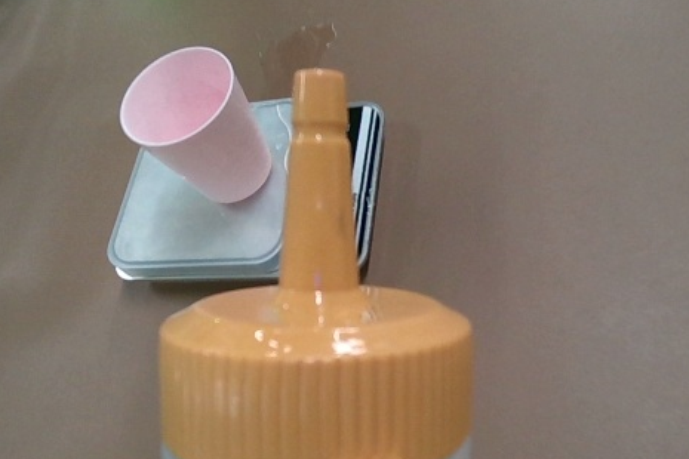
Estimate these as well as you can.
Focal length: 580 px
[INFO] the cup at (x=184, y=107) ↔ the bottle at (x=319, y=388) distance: 36.1 cm
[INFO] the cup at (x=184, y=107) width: 6.7 cm
